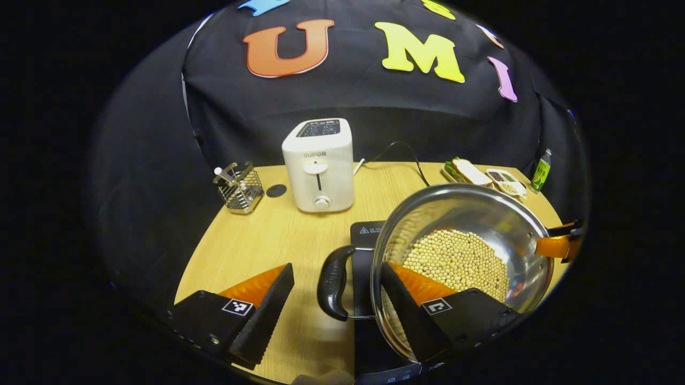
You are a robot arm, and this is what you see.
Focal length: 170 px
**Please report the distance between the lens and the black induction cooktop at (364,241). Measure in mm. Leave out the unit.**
216

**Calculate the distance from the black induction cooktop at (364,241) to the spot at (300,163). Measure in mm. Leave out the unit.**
159

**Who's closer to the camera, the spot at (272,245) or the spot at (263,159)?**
spot at (272,245)

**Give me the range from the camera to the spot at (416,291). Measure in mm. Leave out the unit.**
90

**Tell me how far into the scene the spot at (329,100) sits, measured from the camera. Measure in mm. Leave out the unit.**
432

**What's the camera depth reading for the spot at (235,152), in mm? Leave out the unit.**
513

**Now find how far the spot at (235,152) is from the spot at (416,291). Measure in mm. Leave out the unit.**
652

